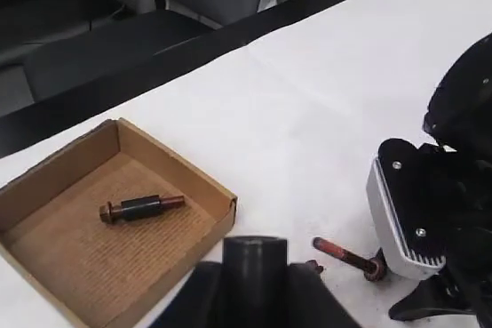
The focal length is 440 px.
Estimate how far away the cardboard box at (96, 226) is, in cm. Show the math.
Actual span ≈ 15.6 cm
Edges: (35, 288), (172, 150)
Span in the image = √((172 - 35)² + (288 - 150)²) = 194 px
Depth = focal length · actual span / span in the image = 440 · 15.6 / 194 = 35.4 cm
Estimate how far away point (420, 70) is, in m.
0.548
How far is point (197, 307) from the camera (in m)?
0.090
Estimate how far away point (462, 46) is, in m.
0.583
